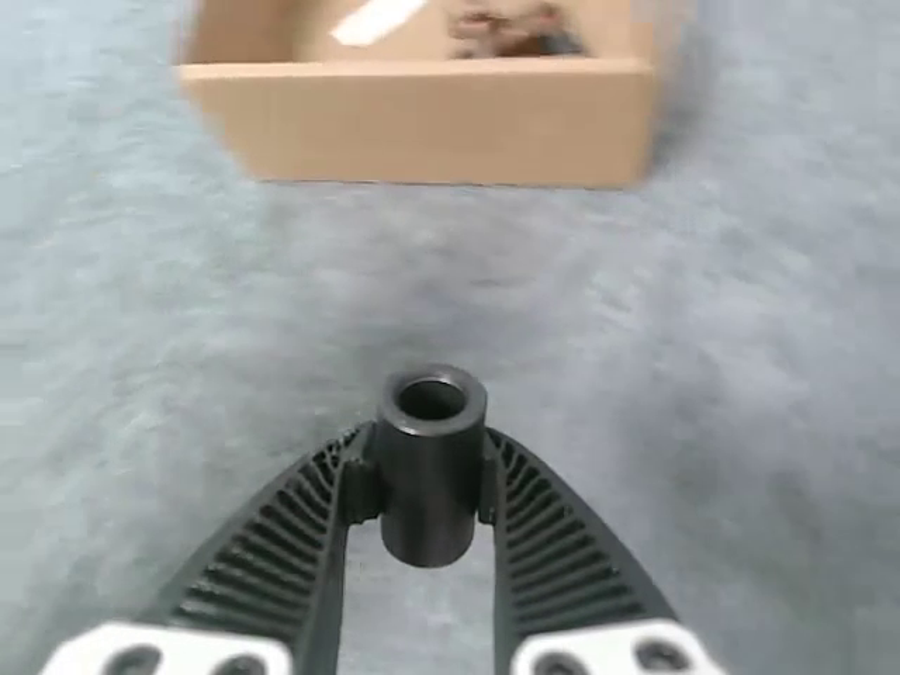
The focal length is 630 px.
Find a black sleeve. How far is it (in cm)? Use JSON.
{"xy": [429, 456], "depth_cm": 11.2}
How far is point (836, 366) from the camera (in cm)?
23.5
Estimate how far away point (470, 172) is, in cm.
28.5
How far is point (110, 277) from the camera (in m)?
0.30
